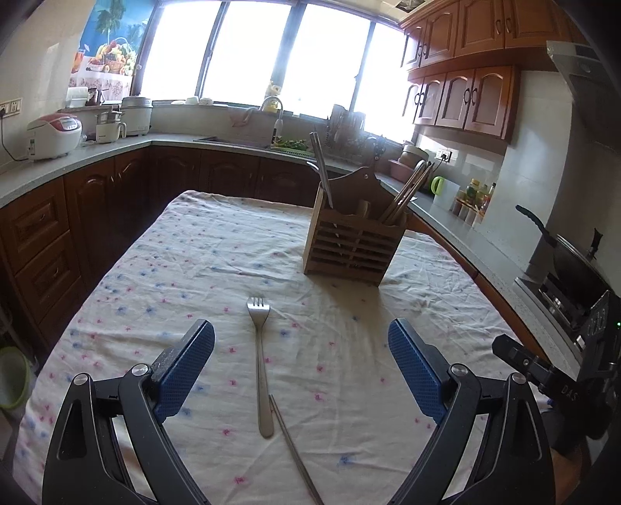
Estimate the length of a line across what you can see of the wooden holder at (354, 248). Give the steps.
True span ≈ 19.0 cm
Edge pixels: (346, 278), (370, 170)
Span in the image = √((370 − 346)² + (278 − 170)²) = 111 px
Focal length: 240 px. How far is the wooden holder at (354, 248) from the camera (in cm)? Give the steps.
Depth = focal length × true span ÷ span in the image = 240 × 19.0 ÷ 111 = 41.1 cm
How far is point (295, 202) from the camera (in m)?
1.401
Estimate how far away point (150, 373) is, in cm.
6.3
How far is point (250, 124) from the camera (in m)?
1.606
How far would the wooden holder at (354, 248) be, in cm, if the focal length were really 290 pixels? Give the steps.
Depth = focal length × true span ÷ span in the image = 290 × 19.0 ÷ 111 = 49.6 cm
